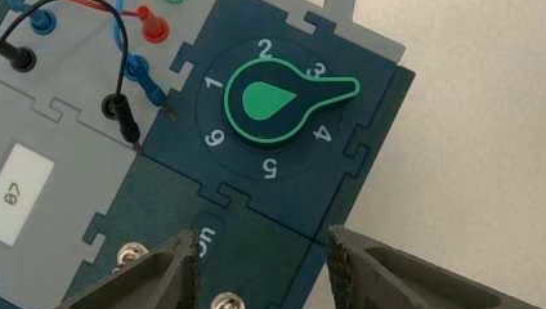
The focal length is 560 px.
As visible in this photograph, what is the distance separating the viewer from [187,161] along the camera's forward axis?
0.933 ft

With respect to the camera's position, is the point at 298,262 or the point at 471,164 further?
the point at 471,164

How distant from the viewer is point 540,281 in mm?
369

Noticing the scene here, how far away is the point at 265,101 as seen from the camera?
266 mm

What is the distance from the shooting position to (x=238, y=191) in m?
0.283

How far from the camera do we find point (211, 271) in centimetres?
28.0

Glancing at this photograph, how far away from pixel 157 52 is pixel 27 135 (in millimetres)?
82

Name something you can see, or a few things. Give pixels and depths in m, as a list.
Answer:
- box (68, 171): 0.283 m

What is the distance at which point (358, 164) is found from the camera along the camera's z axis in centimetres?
28.6

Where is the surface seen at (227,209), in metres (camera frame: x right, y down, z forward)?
(-0.024, 0.028, 0.282)

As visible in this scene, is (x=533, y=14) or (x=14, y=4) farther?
(x=533, y=14)

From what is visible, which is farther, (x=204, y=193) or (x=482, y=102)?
(x=482, y=102)

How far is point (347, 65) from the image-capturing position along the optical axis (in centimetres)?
29.0

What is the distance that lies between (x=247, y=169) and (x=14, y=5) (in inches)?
5.92

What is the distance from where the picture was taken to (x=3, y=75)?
28.7 cm

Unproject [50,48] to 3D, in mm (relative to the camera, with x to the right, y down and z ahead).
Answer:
(-118, -57, 288)

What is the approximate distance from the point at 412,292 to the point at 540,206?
12.36 inches

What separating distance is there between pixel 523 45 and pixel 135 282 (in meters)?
0.354
